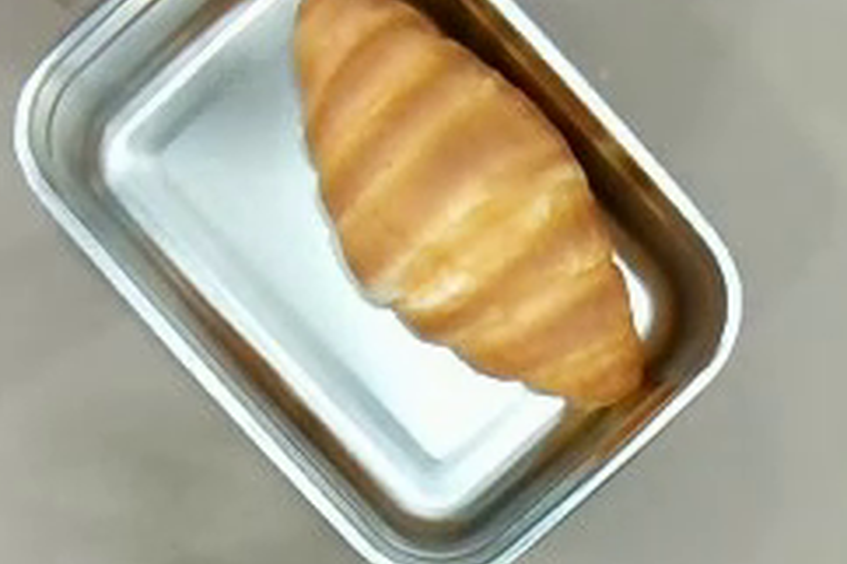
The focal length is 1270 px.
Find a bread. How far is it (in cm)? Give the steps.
Pixel: (467, 215)
Edge pixels: (344, 247), (564, 147)
Span in the image = sqrt((564 - 344)^2 + (247 - 147)^2) = 242 px
True span: about 6.6 cm
Depth = focal length * true span / span in the image = 1270 * 6.6 / 242 = 34.6 cm
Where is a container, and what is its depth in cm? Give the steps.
Pixel: (162, 145)
Edge pixels: (199, 381), (557, 57)
Span in the image = sqrt((557 - 199)^2 + (381 - 57)^2) = 483 px
True span: about 13.1 cm
Depth = focal length * true span / span in the image = 1270 * 13.1 / 483 = 34.4 cm
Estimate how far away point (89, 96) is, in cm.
36.2
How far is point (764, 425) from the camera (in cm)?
38.4
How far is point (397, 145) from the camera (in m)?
0.340
